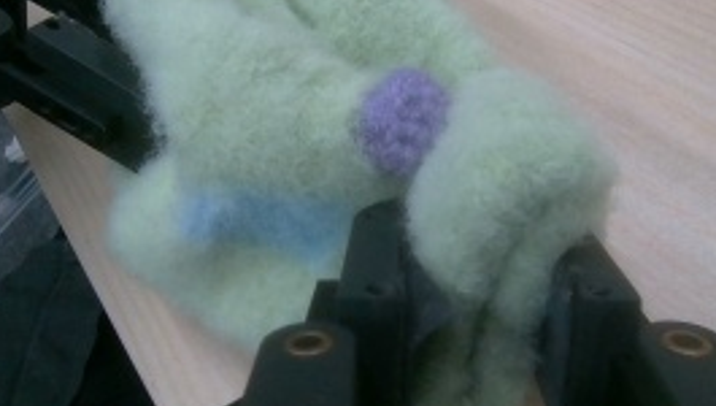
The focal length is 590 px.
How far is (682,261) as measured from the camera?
0.353 feet

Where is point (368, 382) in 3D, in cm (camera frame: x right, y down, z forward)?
(0.1, 2.2, 7.2)

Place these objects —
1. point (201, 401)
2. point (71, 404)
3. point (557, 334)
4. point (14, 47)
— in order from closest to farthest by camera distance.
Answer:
point (557, 334), point (14, 47), point (201, 401), point (71, 404)

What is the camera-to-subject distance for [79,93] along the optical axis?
127mm

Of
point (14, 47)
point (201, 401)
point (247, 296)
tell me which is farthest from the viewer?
point (201, 401)

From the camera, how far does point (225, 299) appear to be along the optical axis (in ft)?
0.349

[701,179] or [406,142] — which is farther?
[701,179]

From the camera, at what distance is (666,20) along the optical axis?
0.130 m

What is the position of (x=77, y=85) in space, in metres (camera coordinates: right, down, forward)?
(-0.058, -0.024, 0.127)

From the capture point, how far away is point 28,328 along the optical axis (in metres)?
0.289

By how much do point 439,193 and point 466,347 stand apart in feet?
0.074

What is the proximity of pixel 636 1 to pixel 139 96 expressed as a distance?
115mm

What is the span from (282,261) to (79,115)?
0.197 ft

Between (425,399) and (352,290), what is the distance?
1.03 inches

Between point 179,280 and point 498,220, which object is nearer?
point 498,220

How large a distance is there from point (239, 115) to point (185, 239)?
26mm

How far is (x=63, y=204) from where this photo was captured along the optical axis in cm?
20.4

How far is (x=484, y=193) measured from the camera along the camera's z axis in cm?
7.4

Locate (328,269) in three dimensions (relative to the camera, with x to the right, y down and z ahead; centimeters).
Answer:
(-0.5, 1.1, 9.8)

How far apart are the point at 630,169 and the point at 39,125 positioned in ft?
0.689

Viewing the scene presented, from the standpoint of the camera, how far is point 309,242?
0.097 metres

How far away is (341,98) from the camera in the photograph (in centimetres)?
8.6

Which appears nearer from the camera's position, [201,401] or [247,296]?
[247,296]
